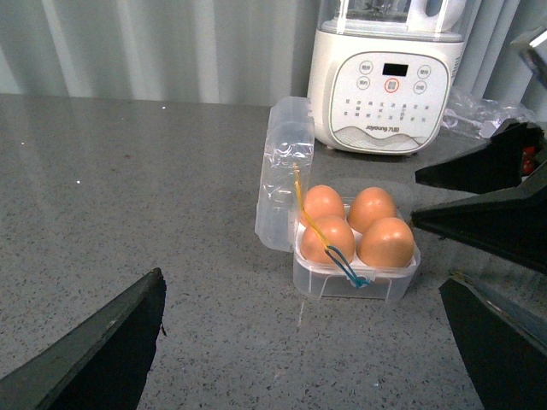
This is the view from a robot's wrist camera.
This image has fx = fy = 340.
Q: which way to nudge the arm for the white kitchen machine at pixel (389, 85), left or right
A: right
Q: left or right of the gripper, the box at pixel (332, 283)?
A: right
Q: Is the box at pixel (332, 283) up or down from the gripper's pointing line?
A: down
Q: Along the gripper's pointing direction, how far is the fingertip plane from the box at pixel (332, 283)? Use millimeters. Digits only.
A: 126
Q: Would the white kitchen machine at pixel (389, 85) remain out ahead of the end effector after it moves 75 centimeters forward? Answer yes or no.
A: no
